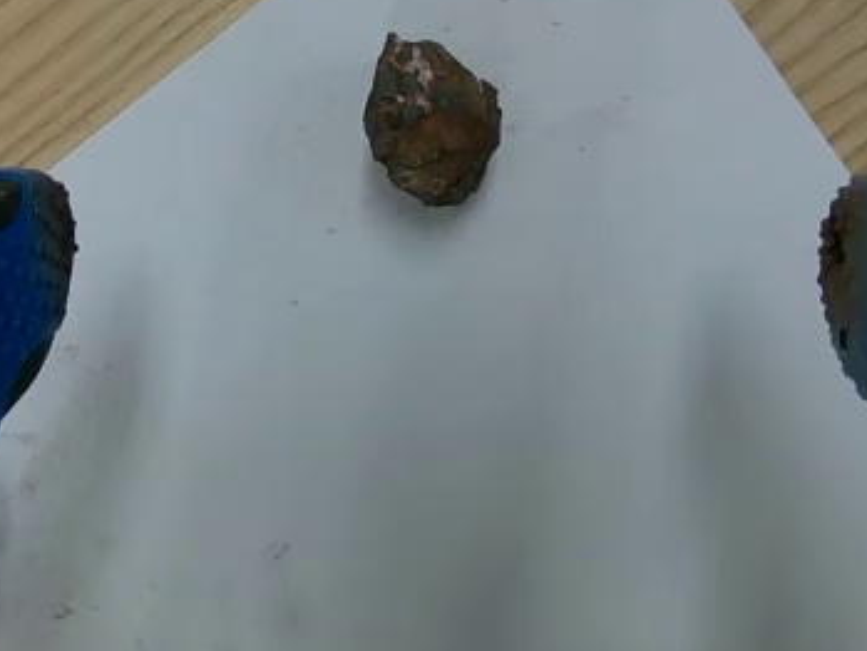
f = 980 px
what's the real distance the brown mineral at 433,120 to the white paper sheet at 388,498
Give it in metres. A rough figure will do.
It's about 0.07 m.

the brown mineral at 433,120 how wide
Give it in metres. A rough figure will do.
Roughly 0.02 m.

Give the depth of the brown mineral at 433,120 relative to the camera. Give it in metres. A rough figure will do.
It's roughly 0.14 m from the lens.

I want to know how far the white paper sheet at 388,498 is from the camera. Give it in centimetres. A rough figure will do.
17 cm.

